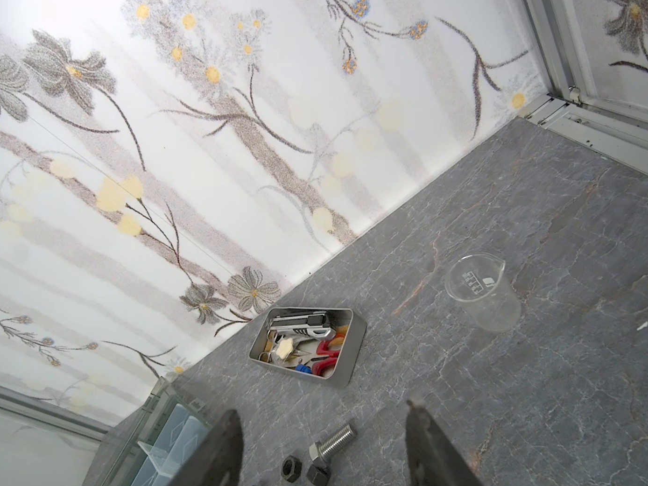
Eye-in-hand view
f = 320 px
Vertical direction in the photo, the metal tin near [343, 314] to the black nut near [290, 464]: down.
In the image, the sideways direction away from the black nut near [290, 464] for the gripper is right.
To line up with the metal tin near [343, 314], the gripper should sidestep right.
